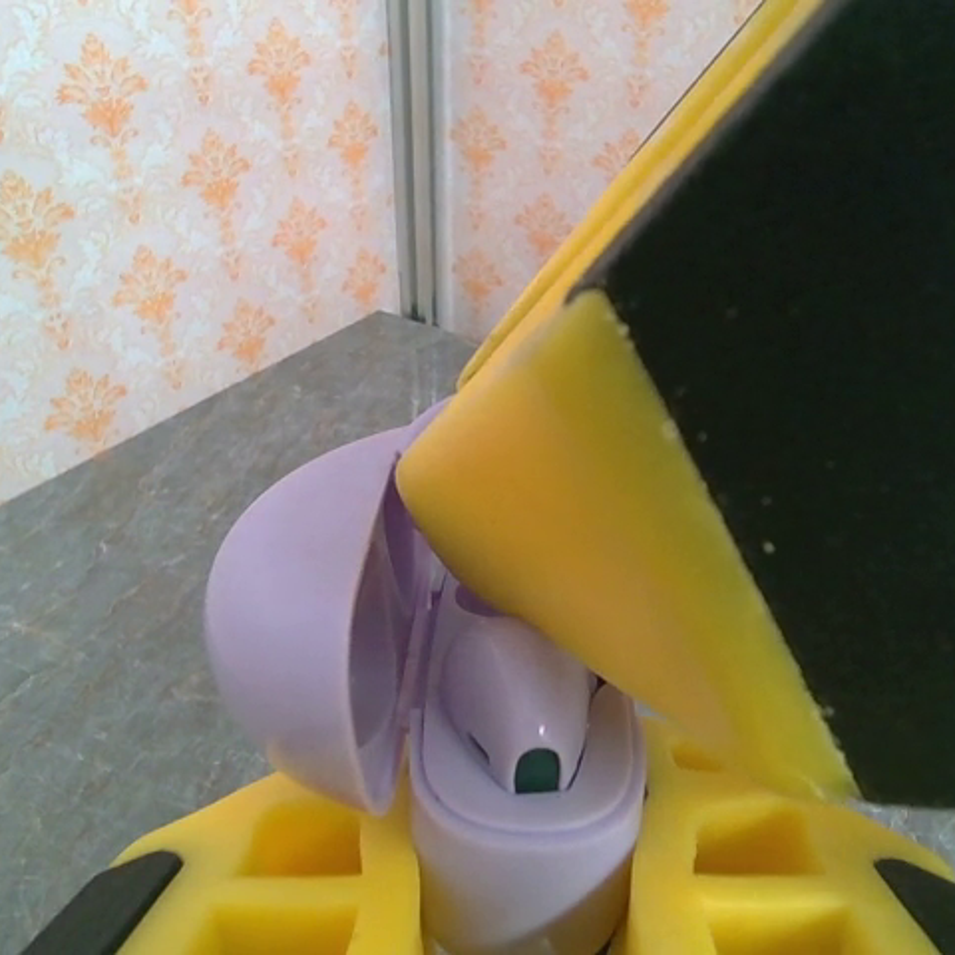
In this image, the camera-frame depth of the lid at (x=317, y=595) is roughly 5.9 cm.
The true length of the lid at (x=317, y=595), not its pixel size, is 3.0 cm.
